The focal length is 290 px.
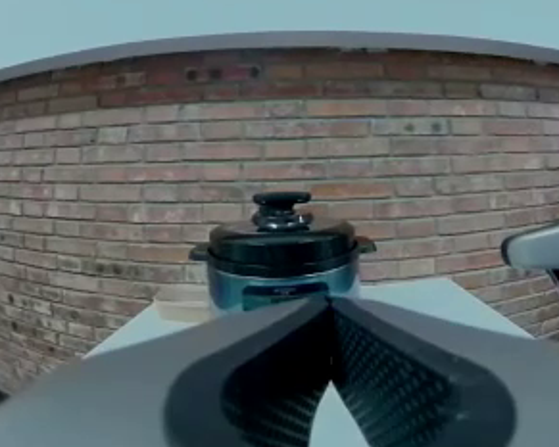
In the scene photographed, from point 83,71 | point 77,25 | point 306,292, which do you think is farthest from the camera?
point 83,71

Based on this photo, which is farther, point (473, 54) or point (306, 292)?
point (473, 54)

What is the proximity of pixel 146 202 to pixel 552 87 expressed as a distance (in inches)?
55.00

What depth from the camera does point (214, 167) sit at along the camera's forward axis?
81.0 cm

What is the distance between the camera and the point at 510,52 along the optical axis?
598mm

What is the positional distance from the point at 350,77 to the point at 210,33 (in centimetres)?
40.6

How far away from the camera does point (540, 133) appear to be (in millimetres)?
690

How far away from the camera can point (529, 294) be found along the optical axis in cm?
77.2

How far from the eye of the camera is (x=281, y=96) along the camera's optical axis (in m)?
0.76

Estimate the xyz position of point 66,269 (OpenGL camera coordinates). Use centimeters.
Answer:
(-71.6, -18.2, -91.2)

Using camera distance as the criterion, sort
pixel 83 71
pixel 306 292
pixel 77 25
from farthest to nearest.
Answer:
pixel 83 71 → pixel 77 25 → pixel 306 292

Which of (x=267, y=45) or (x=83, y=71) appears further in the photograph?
(x=83, y=71)

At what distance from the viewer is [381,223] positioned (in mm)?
784

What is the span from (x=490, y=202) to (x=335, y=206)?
0.49 meters

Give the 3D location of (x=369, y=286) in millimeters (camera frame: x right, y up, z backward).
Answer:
(251, -187, -811)

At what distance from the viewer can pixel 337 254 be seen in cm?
40.7

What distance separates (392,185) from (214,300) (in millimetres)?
568

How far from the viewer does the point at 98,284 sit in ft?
2.96

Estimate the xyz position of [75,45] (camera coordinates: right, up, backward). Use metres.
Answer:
(-0.615, 0.474, -0.665)

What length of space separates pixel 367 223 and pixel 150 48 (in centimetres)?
78.3

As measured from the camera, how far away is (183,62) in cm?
77.6

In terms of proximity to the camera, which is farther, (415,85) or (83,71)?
(83,71)

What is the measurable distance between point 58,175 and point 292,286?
93.0 centimetres
